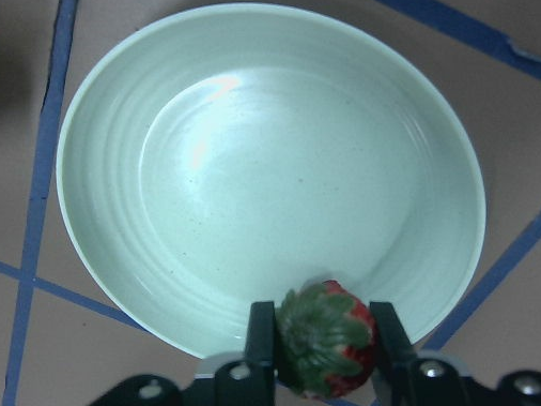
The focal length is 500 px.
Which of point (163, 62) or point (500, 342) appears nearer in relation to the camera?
point (163, 62)

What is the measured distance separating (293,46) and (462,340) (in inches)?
7.49

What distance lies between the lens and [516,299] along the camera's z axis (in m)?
0.259

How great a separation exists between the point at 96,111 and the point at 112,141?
0.057ft

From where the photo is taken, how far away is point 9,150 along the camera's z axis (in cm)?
26.8

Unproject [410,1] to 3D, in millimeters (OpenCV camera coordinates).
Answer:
(55, -79, 195)

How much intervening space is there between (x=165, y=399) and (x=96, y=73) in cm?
14.5

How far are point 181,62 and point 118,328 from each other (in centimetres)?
19.2

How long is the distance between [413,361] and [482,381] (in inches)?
8.41

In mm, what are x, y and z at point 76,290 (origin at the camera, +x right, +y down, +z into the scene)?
(-120, 55, 315)

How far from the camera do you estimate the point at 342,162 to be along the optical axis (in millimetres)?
228

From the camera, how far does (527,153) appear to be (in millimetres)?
217

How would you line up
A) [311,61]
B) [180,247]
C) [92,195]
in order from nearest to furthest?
1. [311,61]
2. [92,195]
3. [180,247]

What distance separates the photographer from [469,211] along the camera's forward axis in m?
0.213

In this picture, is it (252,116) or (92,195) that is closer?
(252,116)

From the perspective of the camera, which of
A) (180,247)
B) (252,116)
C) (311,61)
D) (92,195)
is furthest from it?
(180,247)

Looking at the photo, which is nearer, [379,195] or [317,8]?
[317,8]

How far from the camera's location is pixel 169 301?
0.926 ft

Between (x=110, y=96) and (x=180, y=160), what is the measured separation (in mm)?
43

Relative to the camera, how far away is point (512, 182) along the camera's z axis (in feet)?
0.739

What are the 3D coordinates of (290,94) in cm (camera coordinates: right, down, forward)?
(0.9, -4.6, 21.5)

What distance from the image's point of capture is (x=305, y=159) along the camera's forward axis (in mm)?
231

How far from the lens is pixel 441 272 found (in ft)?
0.776
